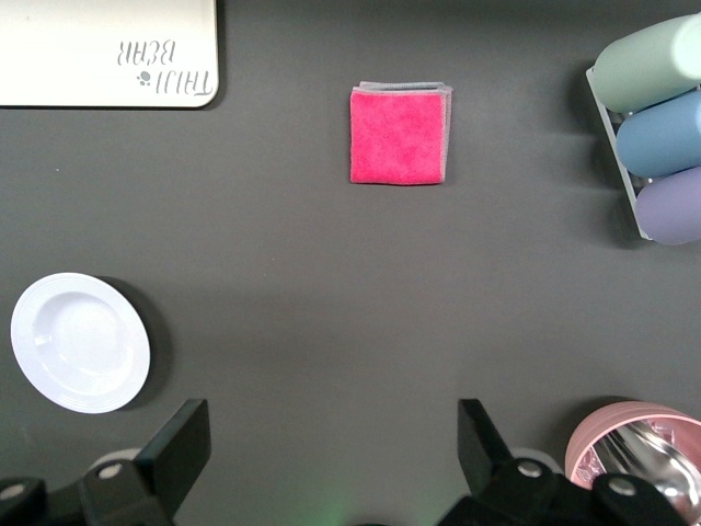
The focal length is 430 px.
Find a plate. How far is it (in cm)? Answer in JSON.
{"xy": [77, 331], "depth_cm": 65.1}
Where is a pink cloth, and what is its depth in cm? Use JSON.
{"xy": [400, 121], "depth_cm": 52.4}
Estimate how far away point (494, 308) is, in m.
0.571
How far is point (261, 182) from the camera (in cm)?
57.6
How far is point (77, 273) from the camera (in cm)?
60.4
